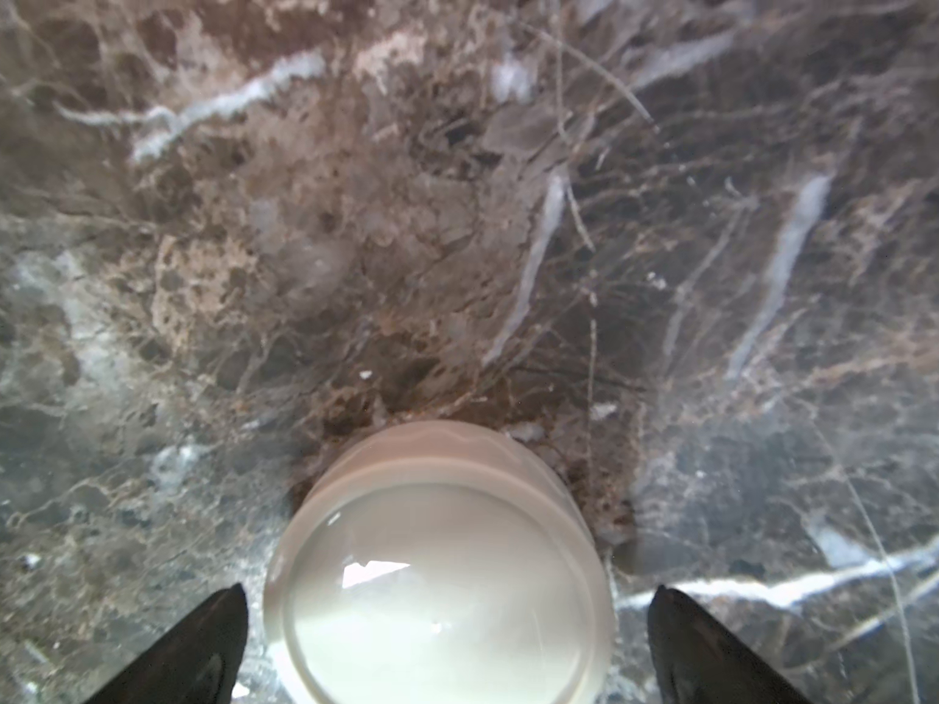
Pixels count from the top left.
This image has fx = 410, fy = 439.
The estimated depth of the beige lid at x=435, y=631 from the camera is 9.1 cm.
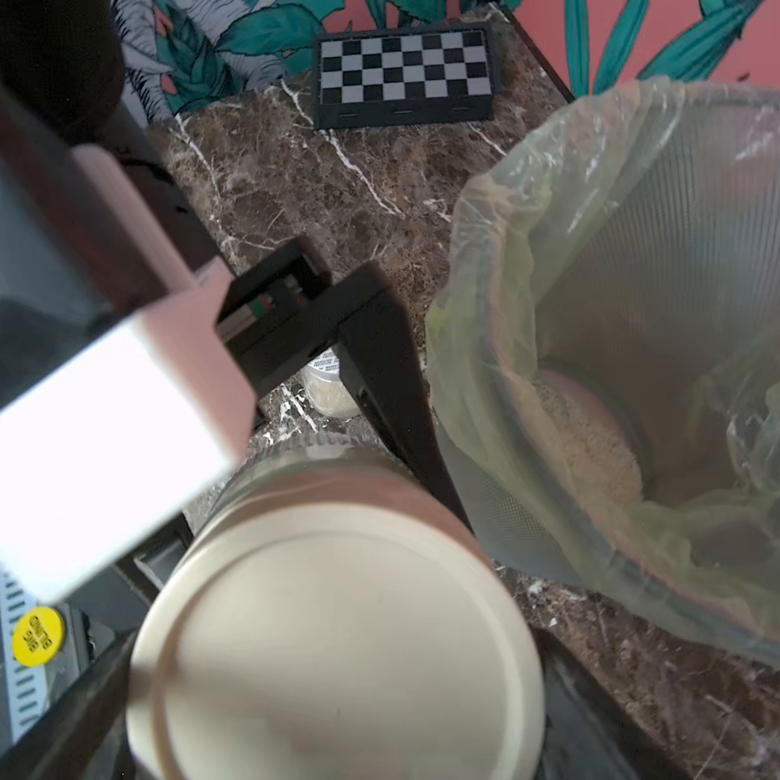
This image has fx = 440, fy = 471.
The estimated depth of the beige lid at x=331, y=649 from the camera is 8.2 cm.
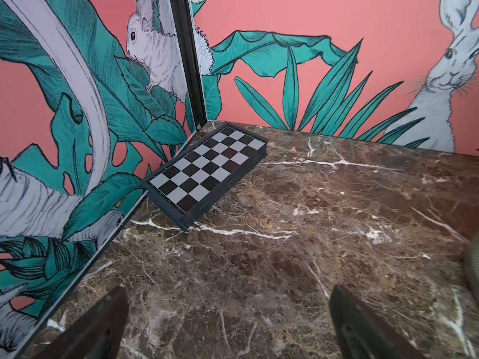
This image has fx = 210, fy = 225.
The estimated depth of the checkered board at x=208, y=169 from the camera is 39.9 cm.
